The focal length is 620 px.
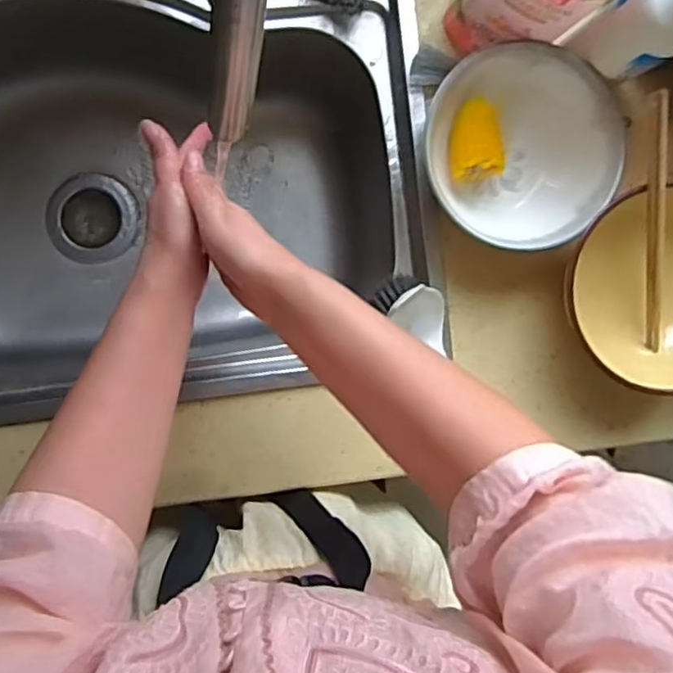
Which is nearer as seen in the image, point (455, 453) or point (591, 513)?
point (591, 513)

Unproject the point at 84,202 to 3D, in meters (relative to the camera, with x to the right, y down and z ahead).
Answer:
(-0.318, -0.169, 0.736)

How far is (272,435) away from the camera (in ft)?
1.963

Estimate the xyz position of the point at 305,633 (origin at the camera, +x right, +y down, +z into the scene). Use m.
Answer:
(-0.017, 0.136, 0.291)

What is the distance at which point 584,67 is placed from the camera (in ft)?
1.888

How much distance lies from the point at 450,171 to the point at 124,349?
36.1 centimetres

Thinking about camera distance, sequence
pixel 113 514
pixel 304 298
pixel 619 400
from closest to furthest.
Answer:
pixel 113 514 → pixel 304 298 → pixel 619 400

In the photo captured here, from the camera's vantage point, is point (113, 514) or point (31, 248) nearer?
point (113, 514)

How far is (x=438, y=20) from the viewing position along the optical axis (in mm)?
607

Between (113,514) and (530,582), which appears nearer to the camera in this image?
(530,582)

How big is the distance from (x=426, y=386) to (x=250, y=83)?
0.201m

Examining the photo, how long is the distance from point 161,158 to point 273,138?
0.335 meters

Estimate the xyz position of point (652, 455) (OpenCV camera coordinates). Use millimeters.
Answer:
(414, 158, 928)

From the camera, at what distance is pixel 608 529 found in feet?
1.019

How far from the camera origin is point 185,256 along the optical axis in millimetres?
423

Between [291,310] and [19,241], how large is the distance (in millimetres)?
473

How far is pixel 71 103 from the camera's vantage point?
2.241ft

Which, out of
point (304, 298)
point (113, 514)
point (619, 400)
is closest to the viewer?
point (113, 514)

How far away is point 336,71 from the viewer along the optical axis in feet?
2.254

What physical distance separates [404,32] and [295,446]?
0.408m

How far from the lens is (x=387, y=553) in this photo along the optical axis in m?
0.532

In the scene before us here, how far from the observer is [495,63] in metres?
0.585

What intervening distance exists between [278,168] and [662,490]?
1.826 ft
